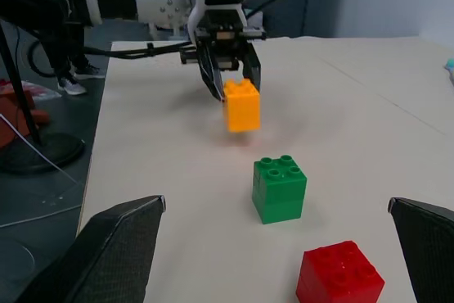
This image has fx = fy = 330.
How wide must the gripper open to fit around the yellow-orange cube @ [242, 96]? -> 3.2 cm
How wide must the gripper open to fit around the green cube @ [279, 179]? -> 3.9 cm
